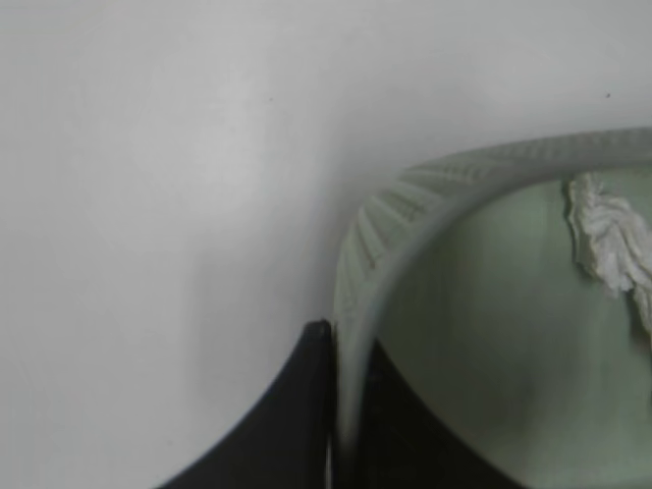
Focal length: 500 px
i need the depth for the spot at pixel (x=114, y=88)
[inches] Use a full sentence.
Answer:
The depth at the spot at pixel (x=114, y=88) is 7.9 inches.
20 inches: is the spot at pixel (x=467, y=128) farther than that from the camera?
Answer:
no
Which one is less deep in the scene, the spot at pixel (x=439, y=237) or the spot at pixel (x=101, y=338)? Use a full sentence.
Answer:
Of the spot at pixel (x=439, y=237) and the spot at pixel (x=101, y=338), the camera is closer to the spot at pixel (x=439, y=237).
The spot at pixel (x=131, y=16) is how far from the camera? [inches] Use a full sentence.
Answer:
The distance between the lens and the spot at pixel (x=131, y=16) is 7.8 inches.
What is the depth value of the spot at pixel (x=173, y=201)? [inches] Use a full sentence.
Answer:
Relative to the camera, the spot at pixel (x=173, y=201) sits at a depth of 8.2 inches.
